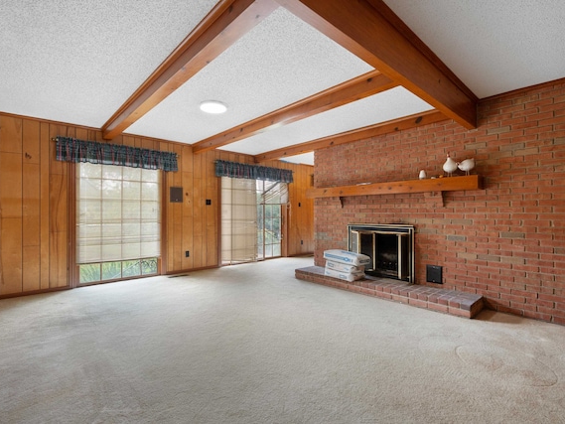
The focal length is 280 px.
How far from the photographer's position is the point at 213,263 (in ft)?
18.6

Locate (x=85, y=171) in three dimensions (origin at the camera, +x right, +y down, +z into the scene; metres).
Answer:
(-2.97, -0.61, 4.18)

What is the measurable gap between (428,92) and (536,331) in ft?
7.97

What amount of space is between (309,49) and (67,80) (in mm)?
2389

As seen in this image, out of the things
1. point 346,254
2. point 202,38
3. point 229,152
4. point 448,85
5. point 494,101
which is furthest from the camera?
point 229,152

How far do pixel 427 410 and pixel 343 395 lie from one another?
1.53 ft

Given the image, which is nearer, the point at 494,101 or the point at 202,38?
the point at 202,38

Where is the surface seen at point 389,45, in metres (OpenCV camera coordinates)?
(0.75, -1.17, 2.02)

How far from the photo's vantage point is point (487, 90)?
10.5ft

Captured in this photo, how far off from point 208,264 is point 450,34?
4.96 metres

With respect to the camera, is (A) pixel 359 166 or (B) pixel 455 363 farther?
(A) pixel 359 166

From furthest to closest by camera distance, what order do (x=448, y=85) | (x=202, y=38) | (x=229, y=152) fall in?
1. (x=229, y=152)
2. (x=448, y=85)
3. (x=202, y=38)

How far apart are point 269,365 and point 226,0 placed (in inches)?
97.1

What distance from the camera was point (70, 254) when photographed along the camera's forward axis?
158 inches

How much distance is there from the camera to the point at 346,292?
4012 millimetres

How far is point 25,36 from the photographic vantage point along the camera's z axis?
2038 millimetres

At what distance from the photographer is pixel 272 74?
2.66 metres

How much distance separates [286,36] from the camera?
82.6 inches

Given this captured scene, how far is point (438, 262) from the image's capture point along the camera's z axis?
12.4 feet

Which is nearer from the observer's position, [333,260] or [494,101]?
[494,101]

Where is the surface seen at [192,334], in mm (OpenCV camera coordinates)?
(-835, 1125, 2590)

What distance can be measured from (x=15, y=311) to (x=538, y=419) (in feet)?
15.3

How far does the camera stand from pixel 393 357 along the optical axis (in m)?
2.23
